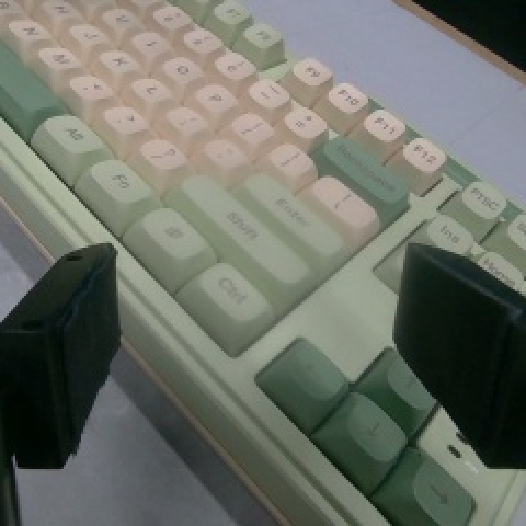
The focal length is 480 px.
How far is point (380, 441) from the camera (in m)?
0.110
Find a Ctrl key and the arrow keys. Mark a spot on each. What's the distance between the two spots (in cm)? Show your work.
Ctrl key: at (233, 301), depth: about 12.5 cm
Arrow keys: at (353, 399), depth: about 11.7 cm
Gap across the image: about 3.8 cm
Depth gap = 12.5 - 11.7 = 0.8 cm
Distance = sqrt(gap across the image^2 + depth gap^2) = sqrt(3.8^2 + 0.8^2) = 3.9 cm
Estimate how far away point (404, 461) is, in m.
0.113
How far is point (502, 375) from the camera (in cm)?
7.3
